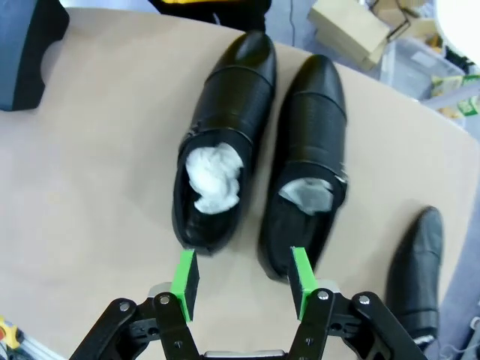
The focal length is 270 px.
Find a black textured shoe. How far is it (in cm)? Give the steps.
Location: (312, 121)
Opposite edges: (273, 163), (344, 174)
Apparent size = √((344 - 273)² + (174 - 163)²) = 72 px
Actual size ≈ 7.4 cm
Distance from the camera = focal length · actual size / apparent size = 270 · 7.4 / 72 = 27.8 cm
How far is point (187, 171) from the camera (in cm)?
26.9
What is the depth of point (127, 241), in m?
0.340
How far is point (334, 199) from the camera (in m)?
0.257
